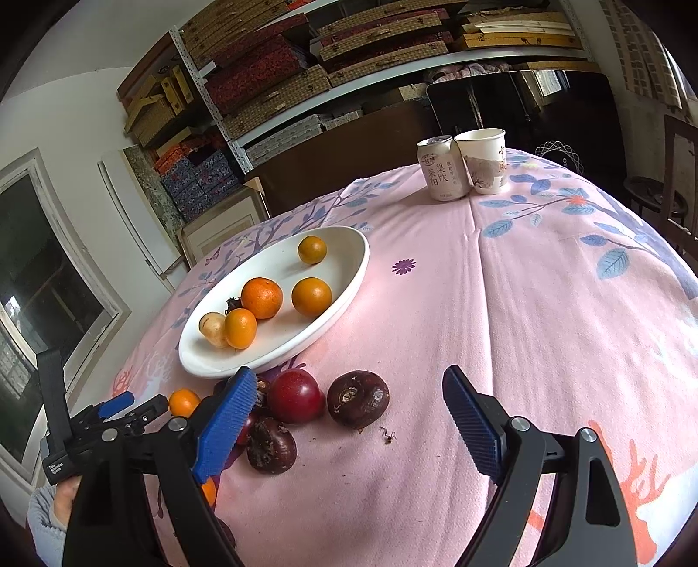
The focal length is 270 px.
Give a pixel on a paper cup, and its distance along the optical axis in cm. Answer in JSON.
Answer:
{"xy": [484, 158], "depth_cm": 28.1}

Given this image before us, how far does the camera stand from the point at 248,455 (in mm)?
154

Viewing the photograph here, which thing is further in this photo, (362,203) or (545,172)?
(362,203)

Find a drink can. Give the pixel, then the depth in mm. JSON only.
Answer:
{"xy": [441, 168], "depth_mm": 320}

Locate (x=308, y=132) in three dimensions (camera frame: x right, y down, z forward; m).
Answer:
(-0.194, -0.752, 1.052)

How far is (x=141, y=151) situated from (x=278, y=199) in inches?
40.91

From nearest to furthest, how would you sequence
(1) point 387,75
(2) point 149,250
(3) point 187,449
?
(3) point 187,449
(1) point 387,75
(2) point 149,250

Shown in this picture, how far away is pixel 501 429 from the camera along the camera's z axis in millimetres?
66

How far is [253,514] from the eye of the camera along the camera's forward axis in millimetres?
130

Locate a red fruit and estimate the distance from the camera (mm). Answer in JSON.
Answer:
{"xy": [295, 396], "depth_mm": 161}

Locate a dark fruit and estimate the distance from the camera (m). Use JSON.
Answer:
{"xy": [358, 399], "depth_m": 0.158}

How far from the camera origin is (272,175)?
1.142 metres

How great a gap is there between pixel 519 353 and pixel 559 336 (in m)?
0.033

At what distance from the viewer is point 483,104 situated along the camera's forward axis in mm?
1769

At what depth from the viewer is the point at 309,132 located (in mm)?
1050

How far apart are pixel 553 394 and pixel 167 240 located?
69.20 inches

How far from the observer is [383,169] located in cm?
105.5

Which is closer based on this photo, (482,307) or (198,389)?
(482,307)

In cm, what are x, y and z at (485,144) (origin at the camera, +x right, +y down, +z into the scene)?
(16.7, -19.1, 26.4)

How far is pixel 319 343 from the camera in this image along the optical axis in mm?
240

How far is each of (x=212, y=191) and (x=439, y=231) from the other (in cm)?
143.4
